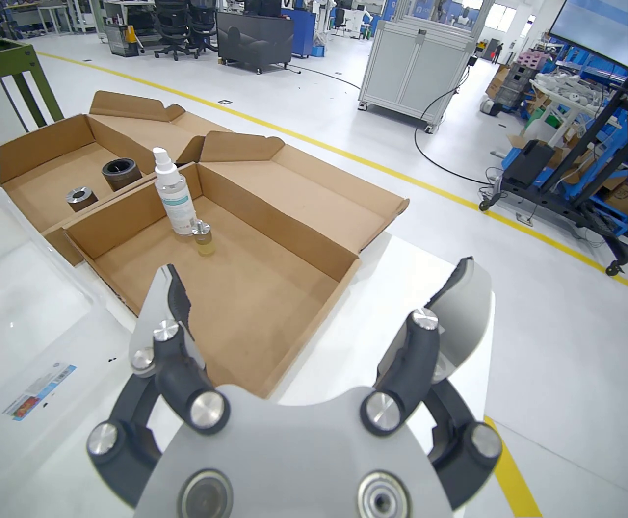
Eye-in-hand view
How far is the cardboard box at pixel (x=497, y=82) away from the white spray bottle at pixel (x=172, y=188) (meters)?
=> About 5.791 m
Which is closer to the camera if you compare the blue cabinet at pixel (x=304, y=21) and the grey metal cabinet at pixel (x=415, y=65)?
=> The grey metal cabinet
